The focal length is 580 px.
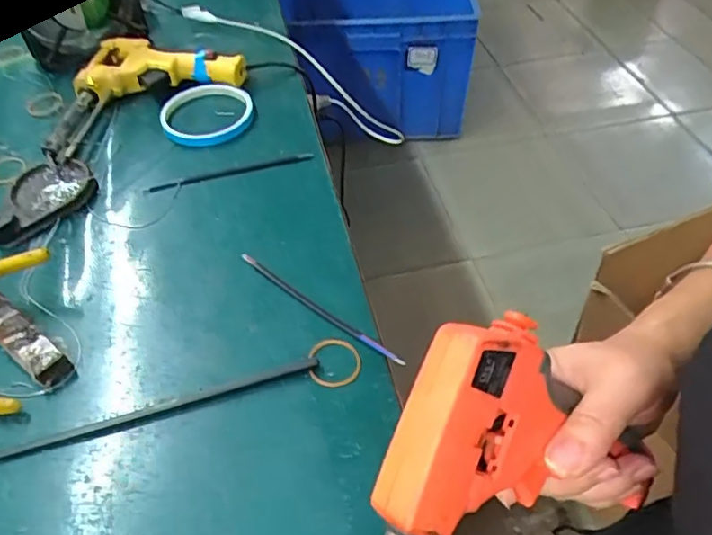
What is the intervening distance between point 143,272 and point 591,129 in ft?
5.273

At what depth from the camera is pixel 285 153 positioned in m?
0.485

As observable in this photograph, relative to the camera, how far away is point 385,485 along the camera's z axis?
0.226 metres

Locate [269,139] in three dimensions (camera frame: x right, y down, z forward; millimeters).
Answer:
(-73, -108, 489)

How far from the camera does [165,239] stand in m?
0.429

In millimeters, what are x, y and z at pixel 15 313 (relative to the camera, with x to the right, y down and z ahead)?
(-220, 30, 371)

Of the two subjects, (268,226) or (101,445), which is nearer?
(101,445)

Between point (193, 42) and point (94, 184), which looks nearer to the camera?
point (94, 184)

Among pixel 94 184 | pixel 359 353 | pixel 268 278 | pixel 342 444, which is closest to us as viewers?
pixel 342 444

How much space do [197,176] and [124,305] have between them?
129 millimetres

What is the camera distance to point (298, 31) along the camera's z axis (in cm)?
127.6

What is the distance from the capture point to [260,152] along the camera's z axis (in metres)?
0.485

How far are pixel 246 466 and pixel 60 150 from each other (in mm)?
305

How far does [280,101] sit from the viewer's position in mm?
540

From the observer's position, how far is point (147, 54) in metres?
0.515

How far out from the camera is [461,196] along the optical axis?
1461 millimetres

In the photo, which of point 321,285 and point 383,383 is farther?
point 321,285

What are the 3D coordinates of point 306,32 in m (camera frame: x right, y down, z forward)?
(-0.109, -0.514, 1.274)

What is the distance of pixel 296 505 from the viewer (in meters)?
0.312

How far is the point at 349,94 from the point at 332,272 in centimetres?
128.8

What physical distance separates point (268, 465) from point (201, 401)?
0.188 ft

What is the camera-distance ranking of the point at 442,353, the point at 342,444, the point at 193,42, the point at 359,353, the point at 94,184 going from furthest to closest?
the point at 193,42 > the point at 94,184 > the point at 359,353 > the point at 342,444 > the point at 442,353

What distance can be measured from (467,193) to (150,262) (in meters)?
1.147
